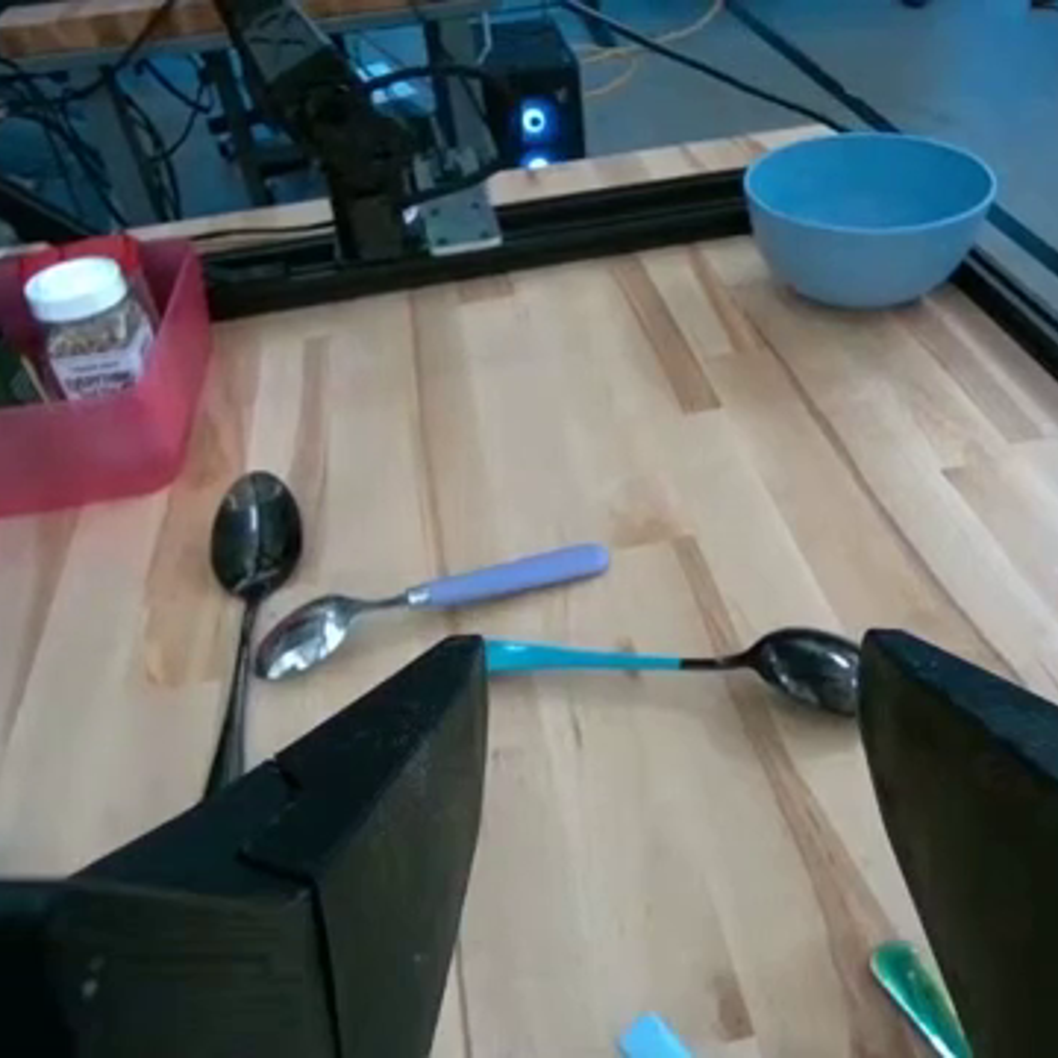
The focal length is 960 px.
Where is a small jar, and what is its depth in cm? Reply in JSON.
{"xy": [89, 307], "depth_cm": 46.8}
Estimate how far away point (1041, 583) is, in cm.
42.0
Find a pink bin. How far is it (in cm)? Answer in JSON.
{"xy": [24, 459], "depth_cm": 48.2}
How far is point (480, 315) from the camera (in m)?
0.633
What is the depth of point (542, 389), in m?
0.564
